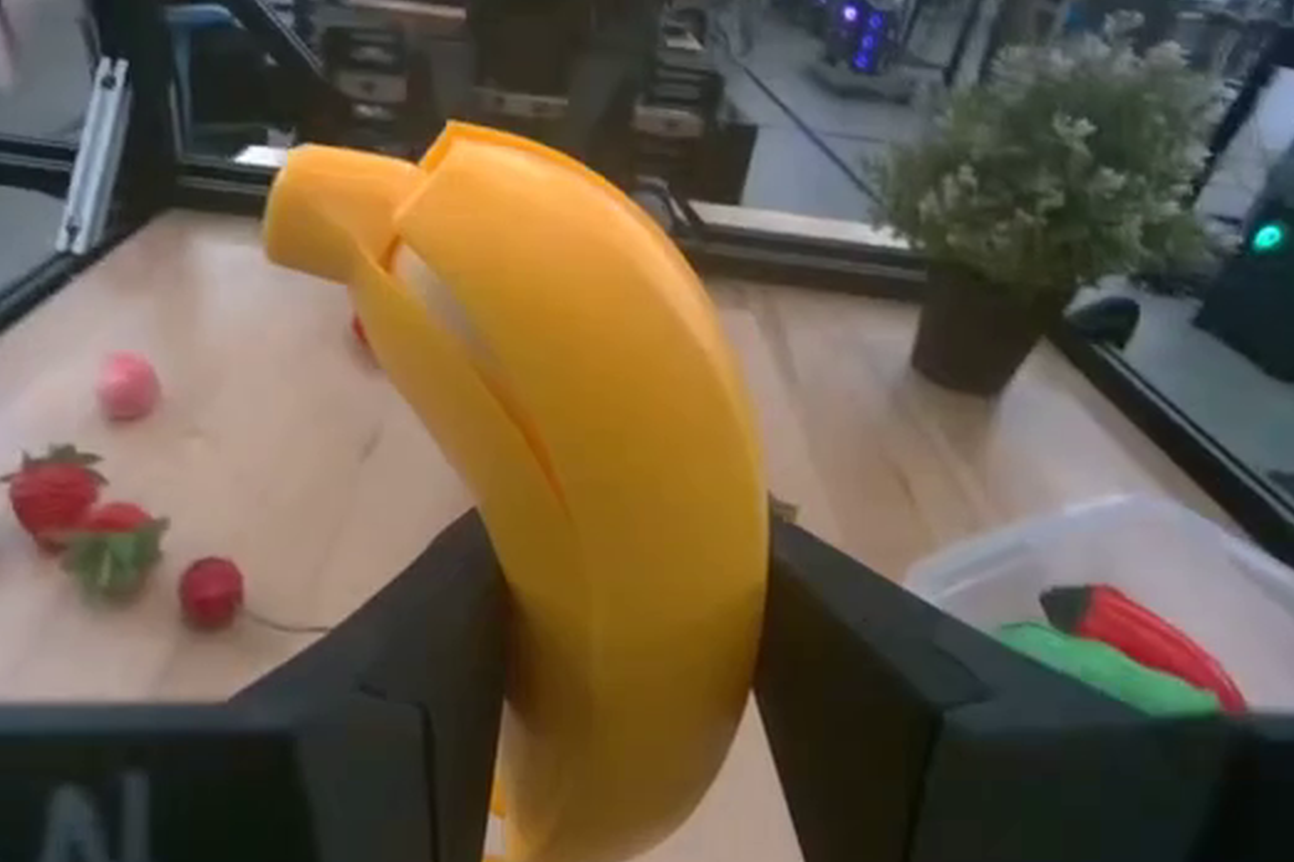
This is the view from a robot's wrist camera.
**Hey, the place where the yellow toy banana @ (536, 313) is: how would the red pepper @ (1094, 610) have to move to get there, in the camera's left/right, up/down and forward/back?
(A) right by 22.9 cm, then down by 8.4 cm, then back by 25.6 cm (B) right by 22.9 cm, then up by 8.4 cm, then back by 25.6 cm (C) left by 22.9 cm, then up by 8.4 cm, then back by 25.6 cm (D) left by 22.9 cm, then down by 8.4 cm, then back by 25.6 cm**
(C)

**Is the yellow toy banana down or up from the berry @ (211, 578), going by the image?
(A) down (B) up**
(B)

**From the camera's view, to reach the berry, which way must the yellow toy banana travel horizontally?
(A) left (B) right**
(A)

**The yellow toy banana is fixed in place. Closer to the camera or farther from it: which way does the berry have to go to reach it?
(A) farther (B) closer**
(B)

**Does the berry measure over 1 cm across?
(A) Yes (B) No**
(A)

